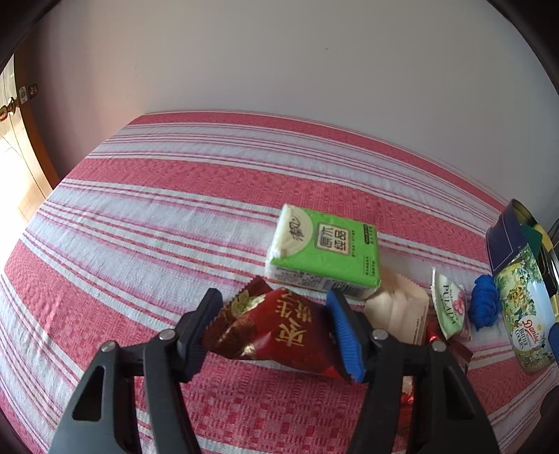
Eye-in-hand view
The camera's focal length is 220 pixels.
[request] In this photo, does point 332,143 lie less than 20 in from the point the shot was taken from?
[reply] Yes
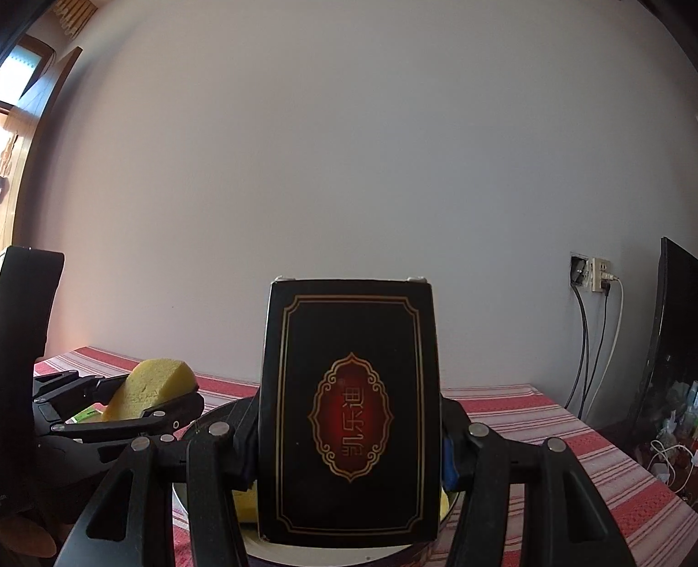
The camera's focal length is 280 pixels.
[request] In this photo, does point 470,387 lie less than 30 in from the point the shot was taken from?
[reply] Yes
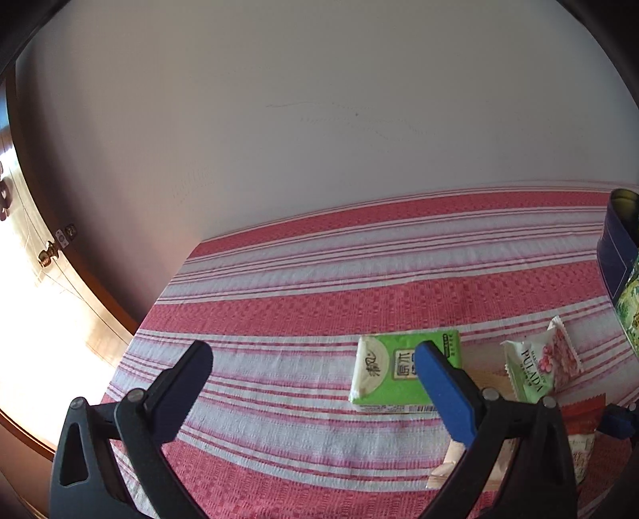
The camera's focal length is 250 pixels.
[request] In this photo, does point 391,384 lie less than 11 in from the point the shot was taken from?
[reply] Yes
